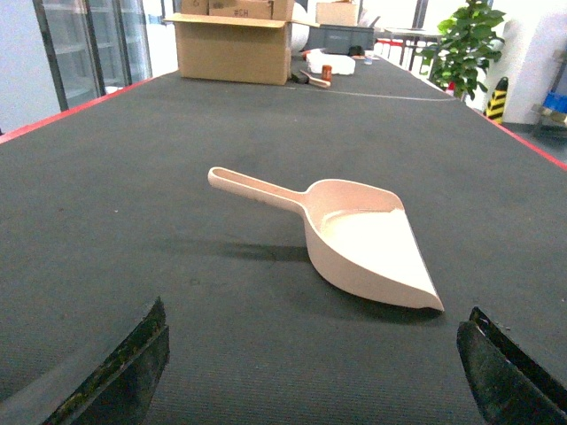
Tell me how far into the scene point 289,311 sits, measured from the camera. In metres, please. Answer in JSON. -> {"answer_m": 0.380}
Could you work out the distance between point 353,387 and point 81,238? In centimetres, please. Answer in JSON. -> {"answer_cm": 38.8}
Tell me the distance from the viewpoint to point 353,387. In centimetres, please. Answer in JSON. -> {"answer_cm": 31.1}
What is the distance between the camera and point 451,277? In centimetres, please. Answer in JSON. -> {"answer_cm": 44.5}
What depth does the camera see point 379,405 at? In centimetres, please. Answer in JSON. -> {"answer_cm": 30.0}
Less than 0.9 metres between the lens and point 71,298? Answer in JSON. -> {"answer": true}
